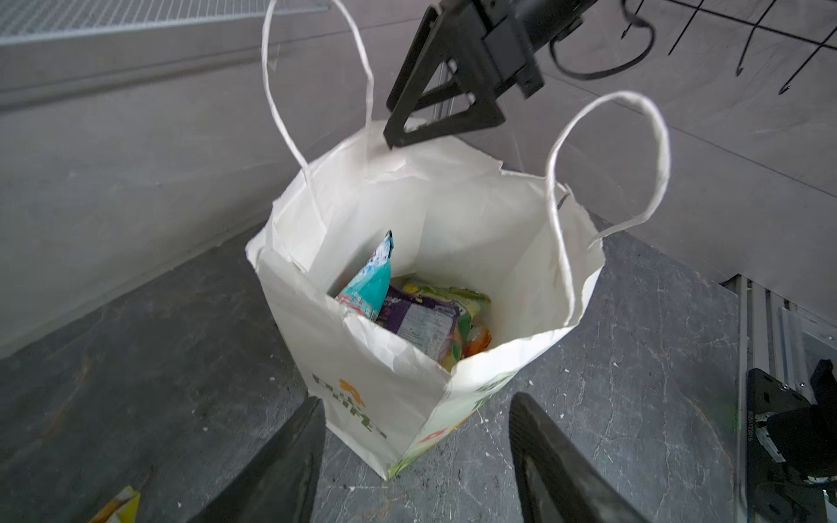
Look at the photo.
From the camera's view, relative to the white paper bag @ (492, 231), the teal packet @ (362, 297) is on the left.
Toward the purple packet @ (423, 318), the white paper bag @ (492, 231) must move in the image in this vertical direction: down.
